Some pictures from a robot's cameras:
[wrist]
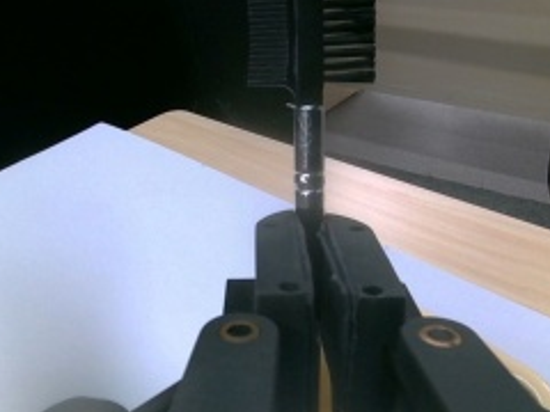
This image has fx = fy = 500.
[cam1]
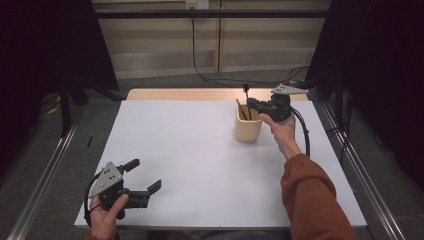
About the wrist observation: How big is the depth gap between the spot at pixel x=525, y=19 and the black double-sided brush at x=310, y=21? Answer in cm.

111.1 centimeters

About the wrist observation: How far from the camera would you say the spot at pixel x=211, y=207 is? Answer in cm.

40.5 centimeters

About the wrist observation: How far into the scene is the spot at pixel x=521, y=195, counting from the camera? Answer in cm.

145.2 centimeters

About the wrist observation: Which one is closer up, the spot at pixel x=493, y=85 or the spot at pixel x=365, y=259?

The spot at pixel x=365, y=259

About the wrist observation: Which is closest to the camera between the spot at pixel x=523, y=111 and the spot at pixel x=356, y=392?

The spot at pixel x=356, y=392

